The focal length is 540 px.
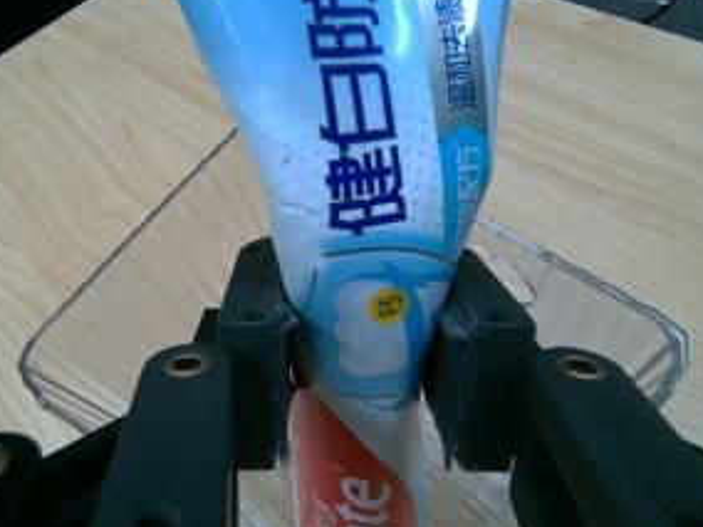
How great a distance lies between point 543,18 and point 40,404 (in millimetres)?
345

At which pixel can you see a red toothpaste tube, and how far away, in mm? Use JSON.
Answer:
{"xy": [357, 491], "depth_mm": 89}

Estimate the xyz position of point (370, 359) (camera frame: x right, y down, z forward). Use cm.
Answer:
(0.3, 1.5, 8.2)

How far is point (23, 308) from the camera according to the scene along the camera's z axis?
0.839 feet

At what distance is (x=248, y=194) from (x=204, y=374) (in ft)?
0.729

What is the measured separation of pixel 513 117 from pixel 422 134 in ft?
0.787

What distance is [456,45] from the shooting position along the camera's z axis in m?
0.069

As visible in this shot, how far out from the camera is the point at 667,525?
0.050 meters

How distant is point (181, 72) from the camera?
345 mm

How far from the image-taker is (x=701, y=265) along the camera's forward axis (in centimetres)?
23.3

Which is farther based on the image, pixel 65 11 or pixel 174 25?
pixel 65 11

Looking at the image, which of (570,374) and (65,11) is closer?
(570,374)

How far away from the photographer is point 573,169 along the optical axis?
268mm

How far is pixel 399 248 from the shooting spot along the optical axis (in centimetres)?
7.6

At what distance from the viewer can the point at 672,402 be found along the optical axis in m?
0.204

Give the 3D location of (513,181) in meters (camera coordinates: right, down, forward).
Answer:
(0.078, -0.040, 0.267)

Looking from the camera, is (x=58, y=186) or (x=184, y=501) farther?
(x=58, y=186)

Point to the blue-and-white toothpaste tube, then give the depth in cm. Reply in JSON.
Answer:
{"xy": [367, 152], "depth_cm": 7.0}

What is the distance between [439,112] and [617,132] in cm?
24.4
